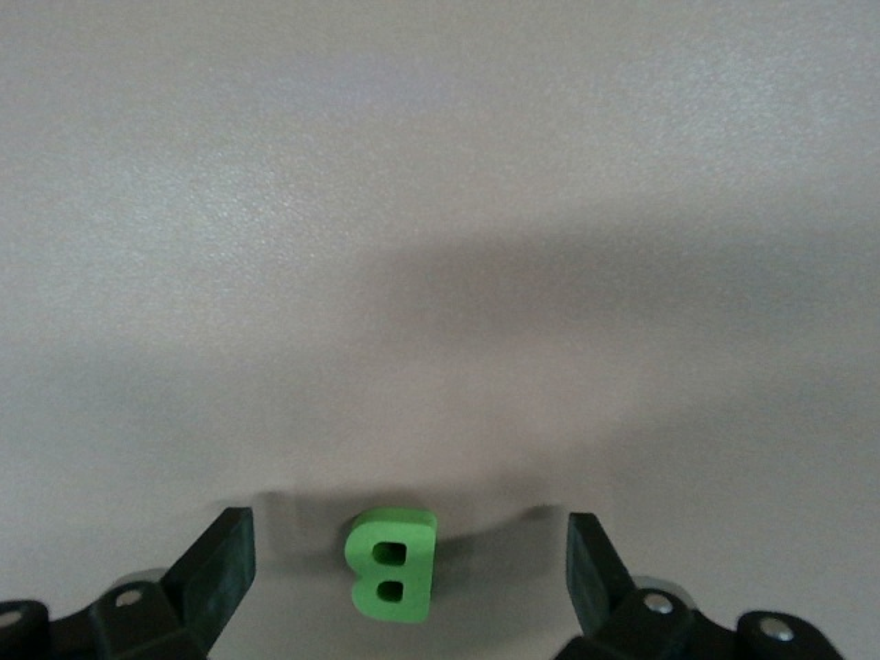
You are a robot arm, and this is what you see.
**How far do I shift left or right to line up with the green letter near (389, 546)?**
0.005 metres left.

